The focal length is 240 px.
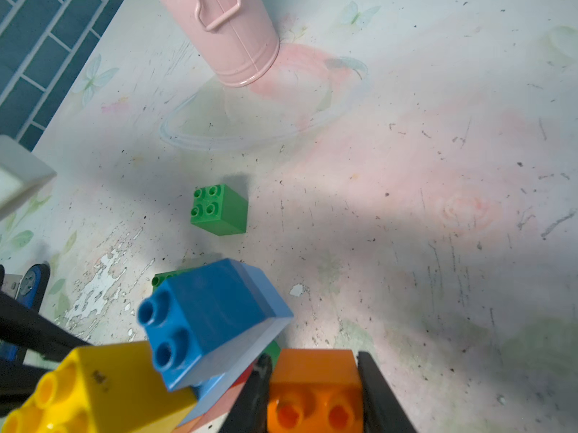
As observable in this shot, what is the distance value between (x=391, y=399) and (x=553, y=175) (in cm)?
20.0

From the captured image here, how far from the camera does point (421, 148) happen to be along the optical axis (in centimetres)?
20.5

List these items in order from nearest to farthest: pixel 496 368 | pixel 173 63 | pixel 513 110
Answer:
pixel 496 368 → pixel 513 110 → pixel 173 63

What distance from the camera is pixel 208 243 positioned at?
261 mm

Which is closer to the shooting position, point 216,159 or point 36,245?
point 216,159

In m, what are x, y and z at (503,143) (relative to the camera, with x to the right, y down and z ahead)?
(0.169, -0.054, 0.180)

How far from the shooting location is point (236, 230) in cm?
24.0

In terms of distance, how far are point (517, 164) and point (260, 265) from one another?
22.1 cm

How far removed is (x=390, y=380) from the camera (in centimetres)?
15.9

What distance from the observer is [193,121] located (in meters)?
0.337

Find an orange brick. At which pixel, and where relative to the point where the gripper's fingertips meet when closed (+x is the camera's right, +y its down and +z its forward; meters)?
(315, 389), offset (-0.001, -0.005, -0.022)

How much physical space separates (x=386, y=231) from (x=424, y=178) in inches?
2.05

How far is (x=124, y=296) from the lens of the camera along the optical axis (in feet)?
0.927

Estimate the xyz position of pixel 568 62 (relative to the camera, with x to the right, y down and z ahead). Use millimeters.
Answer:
(224, -116, 181)

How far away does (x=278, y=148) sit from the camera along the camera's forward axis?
26.6cm

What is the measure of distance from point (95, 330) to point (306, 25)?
1.360 ft

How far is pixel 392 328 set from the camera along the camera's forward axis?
0.554ft

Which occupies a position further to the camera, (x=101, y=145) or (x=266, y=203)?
(x=101, y=145)
